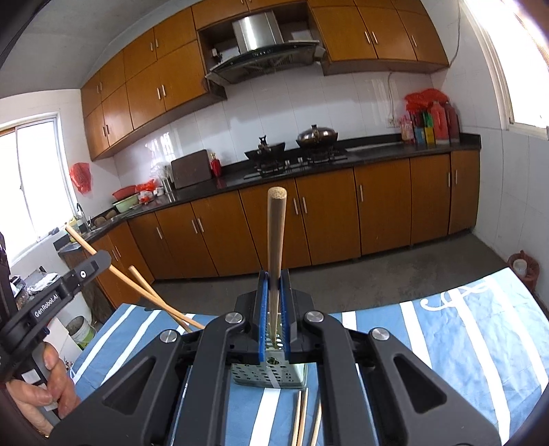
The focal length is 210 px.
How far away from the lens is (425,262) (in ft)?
4.093

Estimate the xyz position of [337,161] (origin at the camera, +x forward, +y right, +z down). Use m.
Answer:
(1.291, 0.409, -0.400)

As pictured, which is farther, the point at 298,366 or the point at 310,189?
the point at 310,189

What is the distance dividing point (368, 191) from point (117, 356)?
1.489 m

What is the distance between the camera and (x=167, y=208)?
1.495m

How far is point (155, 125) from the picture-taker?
1.614 meters

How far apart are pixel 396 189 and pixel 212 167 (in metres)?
1.536

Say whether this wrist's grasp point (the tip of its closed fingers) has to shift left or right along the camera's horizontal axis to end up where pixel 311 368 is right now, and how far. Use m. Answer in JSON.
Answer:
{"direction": "right", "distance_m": 0.063}

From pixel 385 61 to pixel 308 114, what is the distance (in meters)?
0.830

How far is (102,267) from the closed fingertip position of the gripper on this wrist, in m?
0.161

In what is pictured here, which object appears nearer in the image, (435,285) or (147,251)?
(435,285)

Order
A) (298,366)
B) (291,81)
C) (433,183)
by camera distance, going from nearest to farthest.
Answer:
(298,366), (433,183), (291,81)

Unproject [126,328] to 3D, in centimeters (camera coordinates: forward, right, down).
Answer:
(45.7, -44.2, 31.4)

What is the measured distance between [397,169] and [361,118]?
2.275 feet

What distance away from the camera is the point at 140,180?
2070mm

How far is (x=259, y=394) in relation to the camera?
0.892 ft

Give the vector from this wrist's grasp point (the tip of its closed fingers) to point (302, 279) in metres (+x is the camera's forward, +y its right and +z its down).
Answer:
(1.389, 0.204, 0.383)

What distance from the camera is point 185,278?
1849 millimetres

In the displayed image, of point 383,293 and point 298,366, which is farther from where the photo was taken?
point 383,293

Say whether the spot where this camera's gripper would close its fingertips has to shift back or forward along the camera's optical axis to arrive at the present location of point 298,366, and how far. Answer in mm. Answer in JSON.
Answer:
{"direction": "forward", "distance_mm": 121}

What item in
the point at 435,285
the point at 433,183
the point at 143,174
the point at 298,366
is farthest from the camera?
the point at 143,174

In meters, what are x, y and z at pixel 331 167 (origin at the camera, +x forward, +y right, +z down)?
(1.253, 0.353, -0.341)

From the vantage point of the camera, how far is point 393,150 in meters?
1.309

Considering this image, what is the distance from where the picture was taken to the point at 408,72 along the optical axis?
4.295 feet

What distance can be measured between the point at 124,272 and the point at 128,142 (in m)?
1.351

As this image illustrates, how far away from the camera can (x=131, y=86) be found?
129.2cm

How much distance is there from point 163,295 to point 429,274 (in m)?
2.145
